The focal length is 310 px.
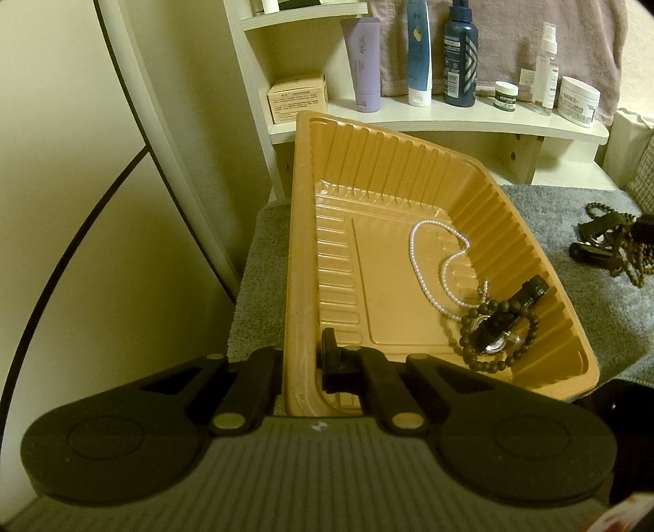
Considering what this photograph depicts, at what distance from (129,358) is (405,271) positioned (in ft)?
1.04

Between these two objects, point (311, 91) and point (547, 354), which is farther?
point (311, 91)

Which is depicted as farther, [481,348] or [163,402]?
[481,348]

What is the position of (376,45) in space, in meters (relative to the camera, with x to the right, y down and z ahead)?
(0.056, -0.224, 0.257)

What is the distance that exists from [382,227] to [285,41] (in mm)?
259

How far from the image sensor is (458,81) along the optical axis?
0.29 metres

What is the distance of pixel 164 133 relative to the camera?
0.35 metres

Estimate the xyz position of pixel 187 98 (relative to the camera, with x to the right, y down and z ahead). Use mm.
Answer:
(-186, -224, 348)

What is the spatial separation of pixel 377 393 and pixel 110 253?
0.33 metres

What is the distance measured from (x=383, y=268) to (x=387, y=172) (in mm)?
110

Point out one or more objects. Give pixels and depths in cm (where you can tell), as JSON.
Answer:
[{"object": "black clip", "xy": [511, 315], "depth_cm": 17.6}, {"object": "ribbed orange tray", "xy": [305, 246], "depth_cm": 14.4}, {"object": "white pearl necklace", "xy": [413, 262]}, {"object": "cream shelf", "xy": [450, 117], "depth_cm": 29.2}, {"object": "dark bead bracelet", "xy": [470, 352]}]

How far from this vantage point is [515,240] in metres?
0.23

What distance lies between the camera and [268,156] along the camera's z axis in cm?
32.5

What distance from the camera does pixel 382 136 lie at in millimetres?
272

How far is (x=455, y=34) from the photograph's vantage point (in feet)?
0.81

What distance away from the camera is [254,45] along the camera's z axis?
0.818 feet

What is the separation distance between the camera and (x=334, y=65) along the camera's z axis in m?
0.32

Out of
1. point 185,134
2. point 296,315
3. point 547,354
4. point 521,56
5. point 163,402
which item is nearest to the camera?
point 163,402
